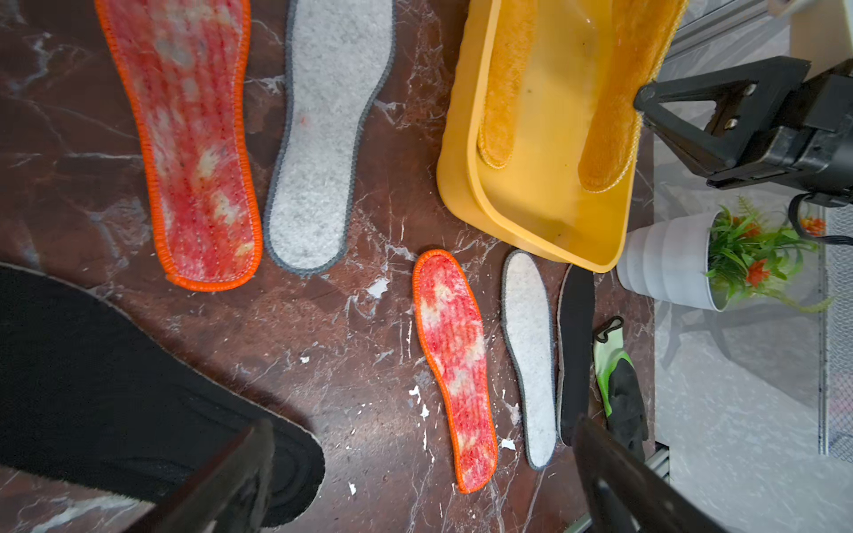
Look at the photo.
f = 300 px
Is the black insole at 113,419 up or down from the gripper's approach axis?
Down

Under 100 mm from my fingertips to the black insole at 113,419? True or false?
False

